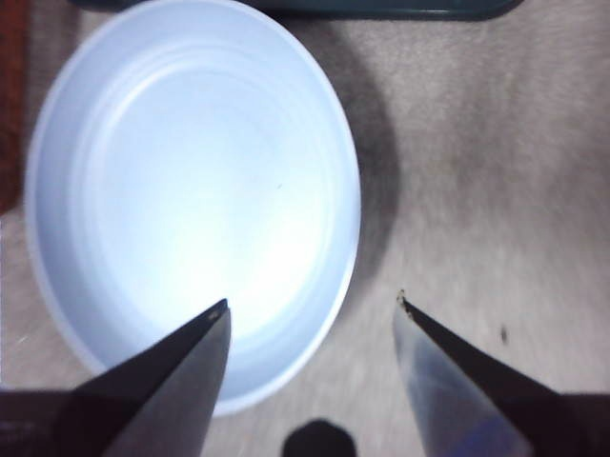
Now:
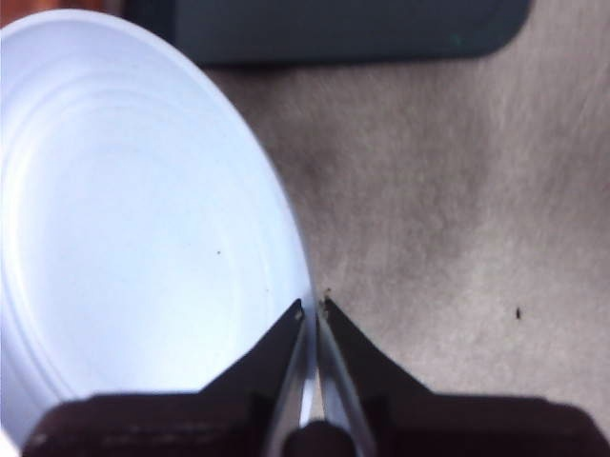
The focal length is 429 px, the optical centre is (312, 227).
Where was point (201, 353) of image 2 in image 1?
hidden
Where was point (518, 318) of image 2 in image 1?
[504, 340]
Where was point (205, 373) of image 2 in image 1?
hidden
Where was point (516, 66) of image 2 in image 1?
[526, 32]
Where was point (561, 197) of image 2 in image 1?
[567, 201]
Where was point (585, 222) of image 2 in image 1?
[593, 233]
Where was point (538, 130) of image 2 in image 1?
[547, 117]
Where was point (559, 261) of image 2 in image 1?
[558, 277]
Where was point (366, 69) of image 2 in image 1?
[342, 24]
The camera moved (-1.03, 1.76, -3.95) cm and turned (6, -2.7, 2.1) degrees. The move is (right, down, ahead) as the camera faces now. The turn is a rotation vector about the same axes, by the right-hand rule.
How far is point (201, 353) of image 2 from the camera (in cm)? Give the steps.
Same point in image 1: hidden, so can't triangulate
Estimated depth: about 17.6 cm
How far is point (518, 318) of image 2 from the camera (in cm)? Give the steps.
Same point in image 1: (504, 340)
Lens distortion: small
With the camera's turn undone = (504, 340) rotated by (-6, 2.7, -2.1) degrees = (541, 385)
Disparity in y = 385 - 318 = 67 px
Pixels from centre = 385 - 227 = 158 px
Depth = (focal length * move down - pixels from centre * move ahead) / disparity = (429 * 1.76 - 158 * (-3.95)) / 67 = (755.04 - (-624.1)) / 67 = 1379.14 / 67 = 20.6 cm
